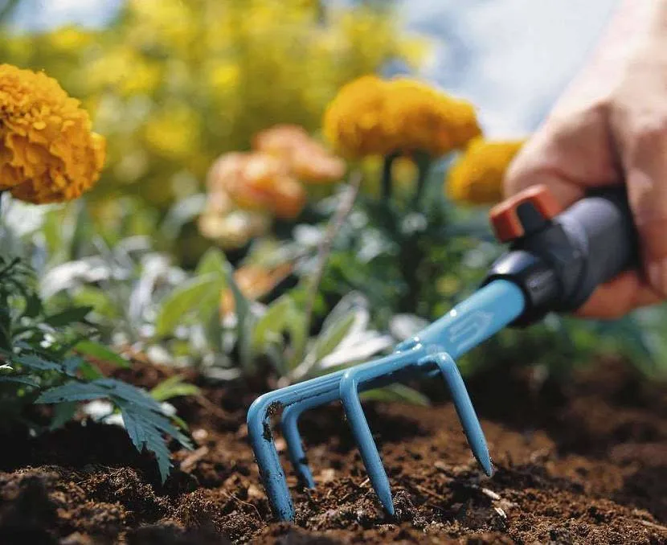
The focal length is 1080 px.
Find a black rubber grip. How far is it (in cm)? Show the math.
Position in the image: (570, 252)
Endpoints: (484, 283), (629, 211)
Apparent span = √((629 − 484)² + (283 − 211)²) = 162 px
Real span ≈ 7.5 cm
Depth = focal length × real span / apparent span = 1080 × 7.5 / 162 = 50.0 cm
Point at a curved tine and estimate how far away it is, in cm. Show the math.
Position in the image: (360, 420)
Endpoints: (373, 362), (386, 510)
Apparent span = √((386 − 373)² + (510 − 362)²) = 149 px
Real span ≈ 5.5 cm
Depth = focal length × real span / apparent span = 1080 × 5.5 / 149 = 39.9 cm
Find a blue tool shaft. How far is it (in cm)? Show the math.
Position in the image: (378, 374)
Endpoints: (259, 466), (522, 300)
Apparent span = √((522 − 259)² + (466 − 300)²) = 311 px
Real span ≈ 12.0 cm
Depth = focal length × real span / apparent span = 1080 × 12.0 / 311 = 41.7 cm
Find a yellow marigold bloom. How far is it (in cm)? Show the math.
Position in the image: (398, 119)
Endpoints: (324, 117), (476, 122)
Apparent span = √((476 − 324)² + (122 − 117)²) = 152 px
Real span ≈ 8.3 cm
Depth = focal length × real span / apparent span = 1080 × 8.3 / 152 = 59.0 cm
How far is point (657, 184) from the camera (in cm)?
50.4
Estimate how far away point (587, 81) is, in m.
0.54
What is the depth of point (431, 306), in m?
0.64
